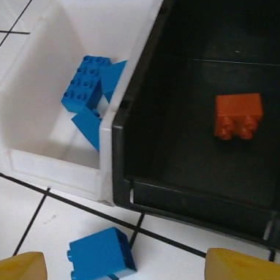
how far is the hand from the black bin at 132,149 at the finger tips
around 12.1 cm
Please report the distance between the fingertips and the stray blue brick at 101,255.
around 12.2 cm
